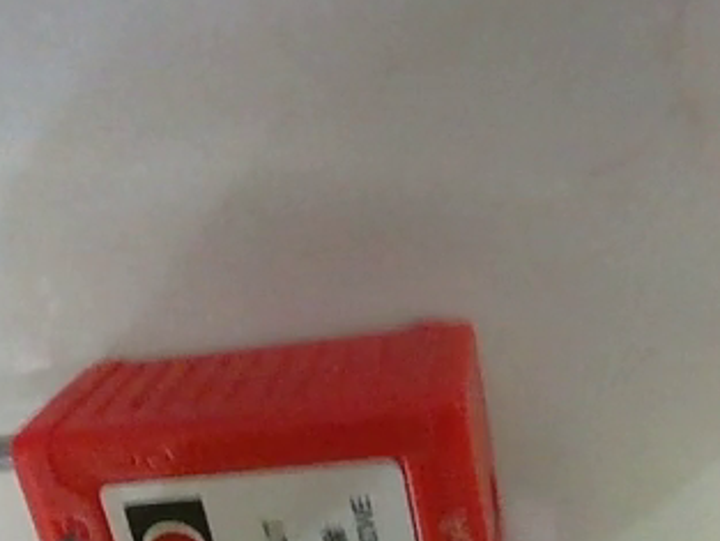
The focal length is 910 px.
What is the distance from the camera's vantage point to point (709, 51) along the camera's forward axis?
0.09 metres

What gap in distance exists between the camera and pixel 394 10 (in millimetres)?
88

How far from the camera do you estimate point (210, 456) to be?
82 mm

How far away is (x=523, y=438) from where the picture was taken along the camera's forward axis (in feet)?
0.32

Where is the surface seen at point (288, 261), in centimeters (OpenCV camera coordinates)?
(-0.8, -0.1, 9.7)

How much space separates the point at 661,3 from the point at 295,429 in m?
0.05

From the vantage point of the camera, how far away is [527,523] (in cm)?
10.2

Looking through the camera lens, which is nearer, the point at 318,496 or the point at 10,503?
the point at 318,496

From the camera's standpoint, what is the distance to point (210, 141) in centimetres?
9.4

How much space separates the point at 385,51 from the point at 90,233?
0.04 m

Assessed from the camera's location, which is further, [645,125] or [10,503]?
[10,503]

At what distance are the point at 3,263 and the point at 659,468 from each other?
7.7 cm

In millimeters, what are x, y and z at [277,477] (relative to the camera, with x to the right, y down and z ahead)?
(-8, 19, 81)

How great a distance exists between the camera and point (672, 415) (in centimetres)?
9.5

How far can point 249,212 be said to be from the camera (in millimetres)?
96

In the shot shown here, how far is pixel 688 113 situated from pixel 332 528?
0.05 meters

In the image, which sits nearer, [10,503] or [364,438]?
[364,438]
